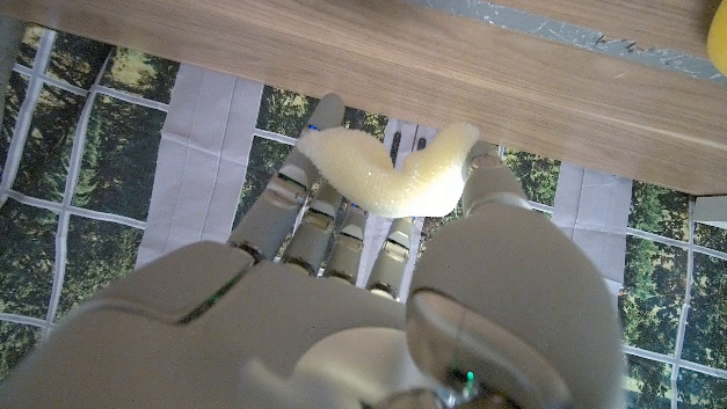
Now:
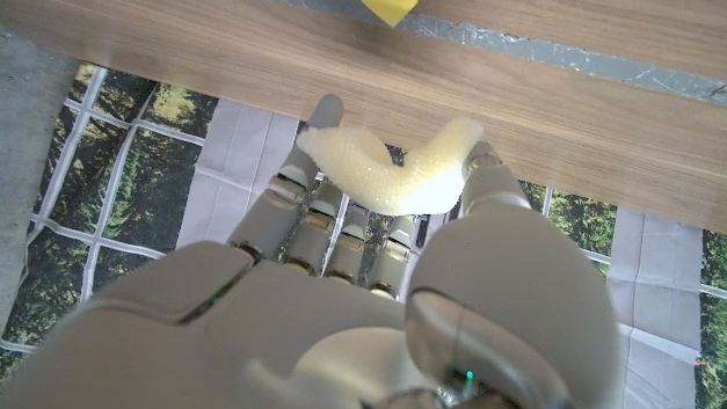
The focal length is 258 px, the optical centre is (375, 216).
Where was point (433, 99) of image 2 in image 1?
[380, 56]
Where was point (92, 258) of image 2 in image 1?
[62, 227]
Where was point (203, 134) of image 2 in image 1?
[167, 100]
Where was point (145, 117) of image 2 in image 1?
[103, 83]
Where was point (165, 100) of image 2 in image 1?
[123, 64]
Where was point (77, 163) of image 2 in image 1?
[35, 133]
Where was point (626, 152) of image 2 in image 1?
[551, 104]
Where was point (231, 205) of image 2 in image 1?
[201, 171]
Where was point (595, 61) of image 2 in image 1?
[502, 14]
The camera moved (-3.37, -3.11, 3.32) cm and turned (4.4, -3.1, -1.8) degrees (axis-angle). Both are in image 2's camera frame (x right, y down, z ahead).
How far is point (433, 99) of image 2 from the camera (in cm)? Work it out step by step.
Same point in image 1: (380, 56)
Lens distortion: small, but non-square pixels can throw off triangulation
Estimated depth ~ 27.3 cm
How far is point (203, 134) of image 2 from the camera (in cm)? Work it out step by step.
Same point in image 1: (167, 100)
Lens distortion: small, but non-square pixels can throw off triangulation
Estimated depth ~ 45.9 cm
